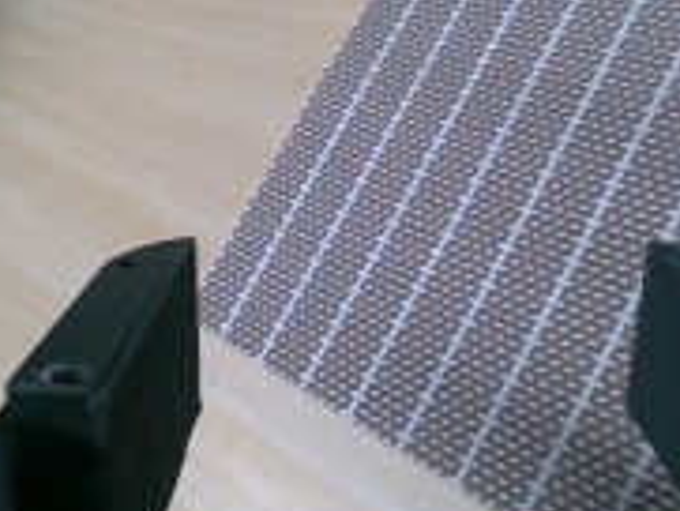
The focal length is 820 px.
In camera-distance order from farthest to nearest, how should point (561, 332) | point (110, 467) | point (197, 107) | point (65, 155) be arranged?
point (65, 155)
point (197, 107)
point (561, 332)
point (110, 467)

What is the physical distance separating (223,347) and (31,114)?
119 millimetres

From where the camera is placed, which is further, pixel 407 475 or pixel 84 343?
pixel 407 475

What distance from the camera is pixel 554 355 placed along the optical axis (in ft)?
0.461

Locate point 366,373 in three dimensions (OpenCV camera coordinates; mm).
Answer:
(5, 23, 157)

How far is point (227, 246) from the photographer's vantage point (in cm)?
18.9

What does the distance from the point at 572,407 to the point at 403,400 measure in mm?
31

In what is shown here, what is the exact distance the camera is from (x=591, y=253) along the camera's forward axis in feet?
0.470

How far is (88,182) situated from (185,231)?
0.144 ft

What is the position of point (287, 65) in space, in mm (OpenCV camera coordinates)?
(-13, -47, 201)

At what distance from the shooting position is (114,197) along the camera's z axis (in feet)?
0.707

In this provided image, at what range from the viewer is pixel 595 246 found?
0.471 ft

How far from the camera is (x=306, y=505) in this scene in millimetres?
153

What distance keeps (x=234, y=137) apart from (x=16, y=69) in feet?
0.356

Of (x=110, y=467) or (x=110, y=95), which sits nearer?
(x=110, y=467)

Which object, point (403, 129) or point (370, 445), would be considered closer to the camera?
point (370, 445)

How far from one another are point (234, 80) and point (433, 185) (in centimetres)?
7.0

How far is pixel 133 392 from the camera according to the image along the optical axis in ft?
0.245

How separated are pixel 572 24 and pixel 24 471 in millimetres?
136

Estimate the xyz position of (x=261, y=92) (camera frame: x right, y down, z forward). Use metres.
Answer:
(-0.020, -0.041, 0.202)

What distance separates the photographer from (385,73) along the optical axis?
0.604 feet

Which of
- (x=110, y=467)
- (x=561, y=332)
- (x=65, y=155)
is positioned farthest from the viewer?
(x=65, y=155)

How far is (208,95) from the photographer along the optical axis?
8.35 inches
